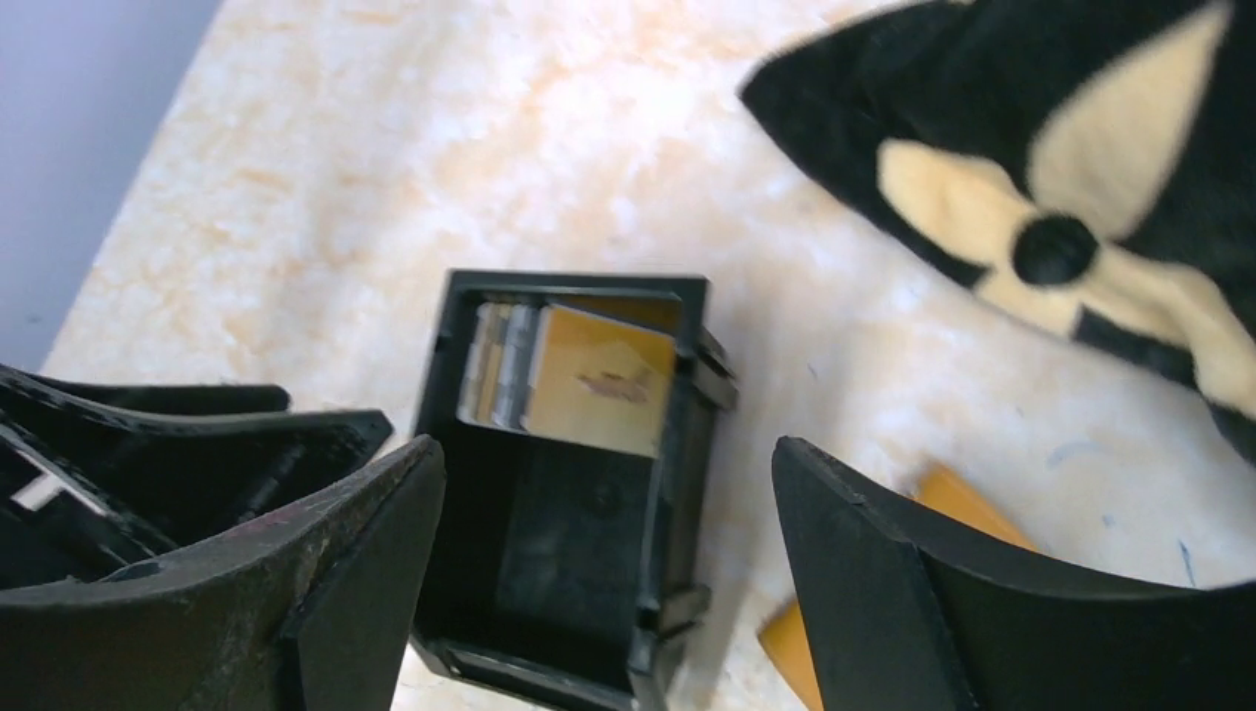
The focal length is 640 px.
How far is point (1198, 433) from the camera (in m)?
0.236
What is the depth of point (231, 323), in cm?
44.7
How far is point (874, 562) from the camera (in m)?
0.093
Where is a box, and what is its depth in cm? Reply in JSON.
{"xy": [565, 600], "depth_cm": 30.8}
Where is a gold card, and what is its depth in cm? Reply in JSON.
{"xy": [603, 366], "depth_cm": 27.7}
